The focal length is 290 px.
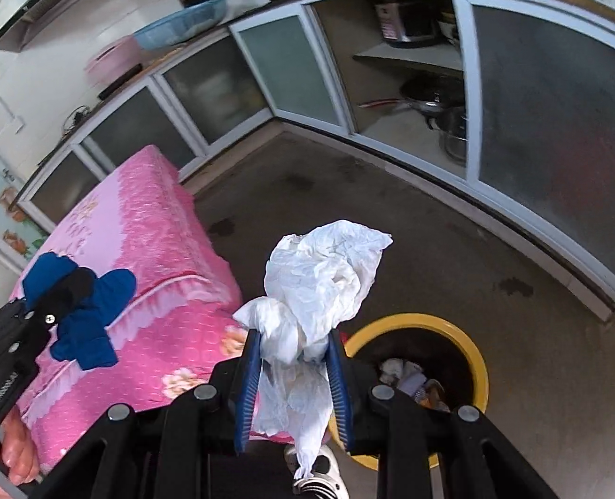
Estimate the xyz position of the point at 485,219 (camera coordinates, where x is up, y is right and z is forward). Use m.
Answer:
(0.100, 0.557, 0.782)

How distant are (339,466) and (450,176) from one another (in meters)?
0.862

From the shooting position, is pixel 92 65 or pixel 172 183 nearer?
pixel 172 183

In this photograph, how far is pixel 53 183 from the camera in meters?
0.977

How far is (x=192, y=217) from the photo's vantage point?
0.617 m

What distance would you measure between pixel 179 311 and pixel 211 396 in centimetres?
26.1

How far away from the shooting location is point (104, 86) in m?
1.132

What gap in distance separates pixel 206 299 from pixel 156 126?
1248mm

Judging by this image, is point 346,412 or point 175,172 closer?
point 346,412

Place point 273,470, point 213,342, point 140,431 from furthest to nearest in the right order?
point 273,470 > point 213,342 > point 140,431

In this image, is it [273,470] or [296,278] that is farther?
[273,470]

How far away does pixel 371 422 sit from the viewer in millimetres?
69

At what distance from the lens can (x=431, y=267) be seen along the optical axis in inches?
31.46

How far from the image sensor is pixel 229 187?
142.1 centimetres

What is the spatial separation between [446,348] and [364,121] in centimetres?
91.7

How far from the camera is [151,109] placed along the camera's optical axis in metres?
1.120

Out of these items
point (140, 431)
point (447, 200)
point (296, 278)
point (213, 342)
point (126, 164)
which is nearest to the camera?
point (140, 431)

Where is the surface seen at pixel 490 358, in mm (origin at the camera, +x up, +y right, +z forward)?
(-268, 466, 586)

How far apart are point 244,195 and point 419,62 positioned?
951 millimetres

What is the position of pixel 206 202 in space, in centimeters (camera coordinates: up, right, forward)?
(24.5, -51.2, 140.7)

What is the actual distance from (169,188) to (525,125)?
81.2 cm

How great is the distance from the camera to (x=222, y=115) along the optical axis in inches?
54.49

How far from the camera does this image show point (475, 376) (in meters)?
0.370
